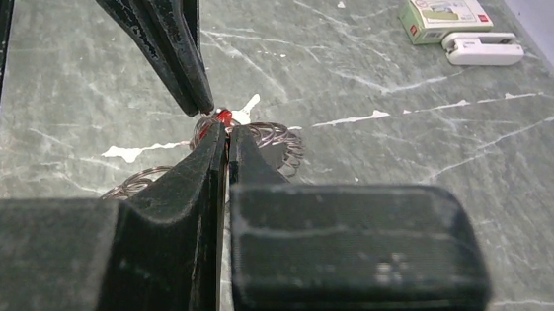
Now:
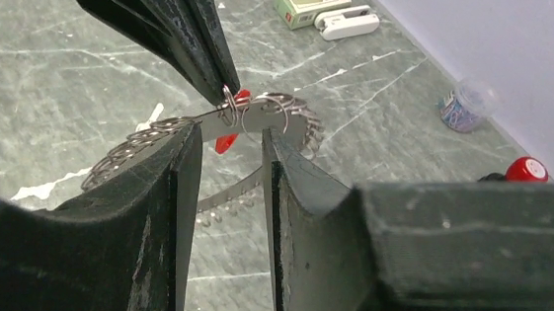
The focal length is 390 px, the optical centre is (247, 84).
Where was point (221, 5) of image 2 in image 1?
[341, 4]
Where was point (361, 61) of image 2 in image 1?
[490, 96]
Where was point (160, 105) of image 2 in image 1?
[257, 96]
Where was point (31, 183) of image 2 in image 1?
[121, 144]
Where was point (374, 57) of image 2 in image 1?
[507, 95]
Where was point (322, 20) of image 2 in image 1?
[452, 40]
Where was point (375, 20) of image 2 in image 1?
[519, 52]
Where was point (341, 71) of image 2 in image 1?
[462, 103]
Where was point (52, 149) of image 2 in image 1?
[146, 116]
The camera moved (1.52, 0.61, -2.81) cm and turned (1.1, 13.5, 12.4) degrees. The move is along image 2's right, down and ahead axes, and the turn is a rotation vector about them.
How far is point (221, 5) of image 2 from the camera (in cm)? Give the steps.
In image 1: (341, 4)
Lens distortion: small
Corrected for the turn = (341, 4) rotated by (-1.1, -13.5, -12.4) degrees = (230, 5)
Disparity in x = 230 − 221 = 9 px, too small to triangulate
Estimated depth ≈ 60.3 cm
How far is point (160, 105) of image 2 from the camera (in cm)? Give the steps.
In image 1: (257, 96)
Lens distortion: small
Corrected for the turn = (257, 96) rotated by (-1.1, -13.5, -12.4) degrees = (168, 111)
Disparity in x = 168 − 160 = 8 px, too small to triangulate
Estimated depth ≈ 47.3 cm
